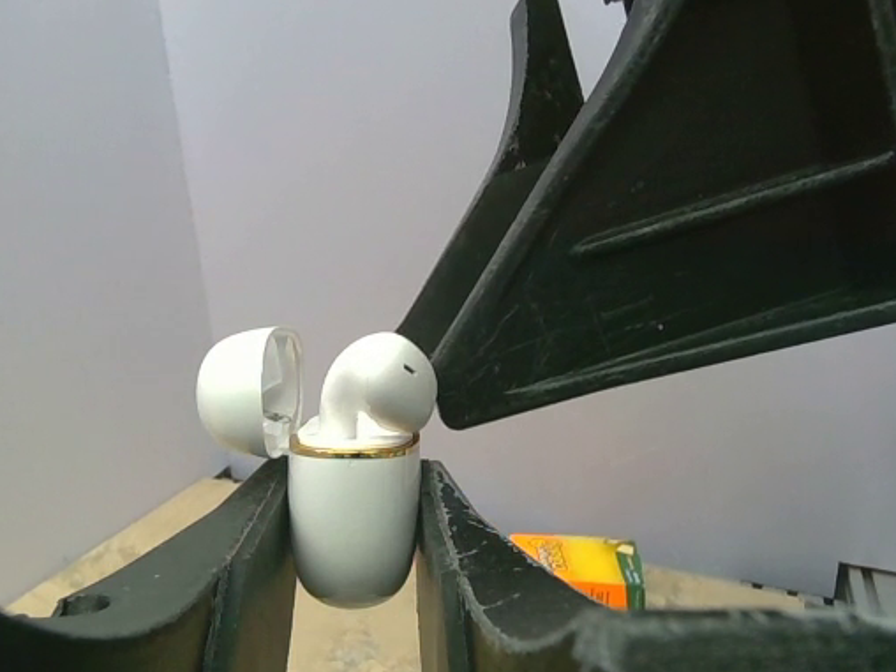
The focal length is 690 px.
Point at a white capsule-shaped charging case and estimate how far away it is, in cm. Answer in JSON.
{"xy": [355, 491], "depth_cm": 11.0}
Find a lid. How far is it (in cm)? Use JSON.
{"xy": [249, 381], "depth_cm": 10.9}
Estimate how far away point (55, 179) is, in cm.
69.2
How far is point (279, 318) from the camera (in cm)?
85.3
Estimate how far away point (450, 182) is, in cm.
69.6
